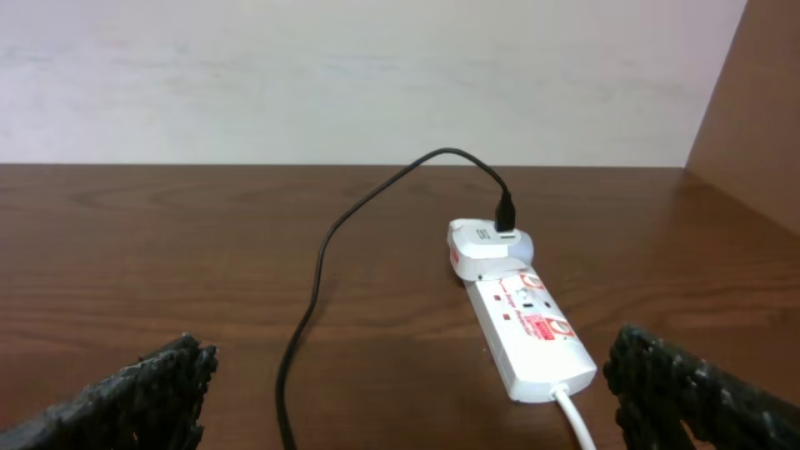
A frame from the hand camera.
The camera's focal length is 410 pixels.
Question: I want to know the distance between the gripper fingertips and the socket.
Answer: Roughly 239mm

